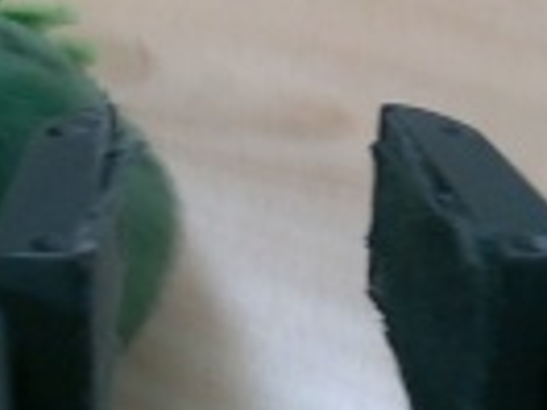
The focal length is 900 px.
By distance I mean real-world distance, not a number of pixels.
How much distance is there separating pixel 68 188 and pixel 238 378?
0.102 metres

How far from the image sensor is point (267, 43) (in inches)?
8.67

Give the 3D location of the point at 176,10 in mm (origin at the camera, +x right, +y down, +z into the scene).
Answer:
(-25, -51, 230)

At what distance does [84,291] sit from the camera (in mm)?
74

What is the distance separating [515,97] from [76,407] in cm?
15.2

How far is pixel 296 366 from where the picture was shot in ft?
0.587

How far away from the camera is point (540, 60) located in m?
0.209

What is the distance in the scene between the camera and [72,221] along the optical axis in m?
0.078

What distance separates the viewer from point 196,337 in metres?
0.184

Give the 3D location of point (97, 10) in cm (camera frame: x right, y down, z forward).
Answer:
(-4.7, -5.2, 23.3)

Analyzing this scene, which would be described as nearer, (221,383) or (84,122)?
(84,122)

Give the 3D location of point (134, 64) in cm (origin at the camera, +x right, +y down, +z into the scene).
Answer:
(-3.5, -3.5, 22.2)

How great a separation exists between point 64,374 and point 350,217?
12.4 cm

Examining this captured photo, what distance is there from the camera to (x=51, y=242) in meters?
0.075

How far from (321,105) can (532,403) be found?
134 mm

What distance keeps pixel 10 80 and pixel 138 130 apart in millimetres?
50

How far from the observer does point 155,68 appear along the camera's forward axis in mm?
220

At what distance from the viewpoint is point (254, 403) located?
0.176 meters

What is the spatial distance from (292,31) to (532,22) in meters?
0.056
